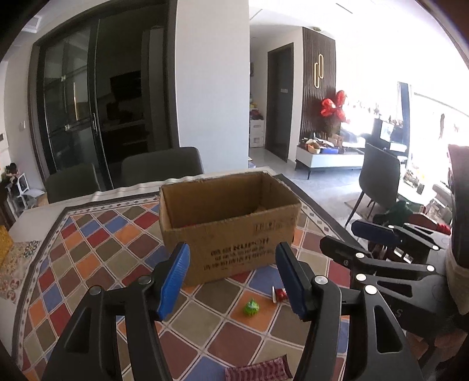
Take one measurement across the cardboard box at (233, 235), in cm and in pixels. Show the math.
Actual span: about 19.9 cm
Edges: (224, 176), (240, 272)
Apparent span = sqrt((240 - 224)^2 + (272 - 176)^2) = 97 px
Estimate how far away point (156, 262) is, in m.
0.36
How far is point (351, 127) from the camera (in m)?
2.47
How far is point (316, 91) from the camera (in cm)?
207.5
